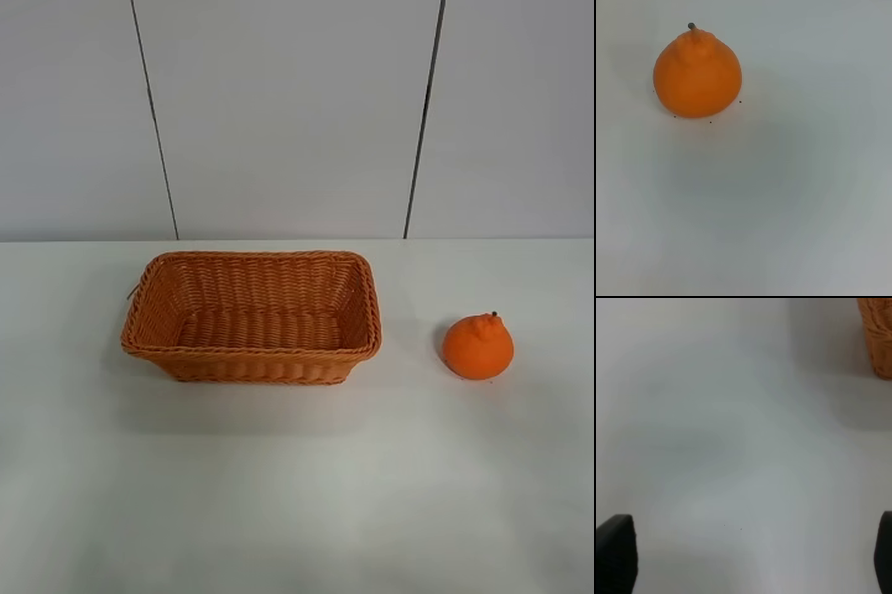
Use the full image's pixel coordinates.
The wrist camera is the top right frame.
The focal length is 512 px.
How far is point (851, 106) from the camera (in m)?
0.507
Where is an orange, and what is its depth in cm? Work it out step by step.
Location: (697, 74)
Edges: (666, 108), (727, 46)
Apparent size = √((727 - 666)² + (108 - 46)²) = 87 px
Real size ≈ 8.1 cm
Depth = focal length × real size / apparent size = 512 × 8.1 / 87 = 47.7 cm
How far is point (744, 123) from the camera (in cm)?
49.5
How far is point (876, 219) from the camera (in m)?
0.424
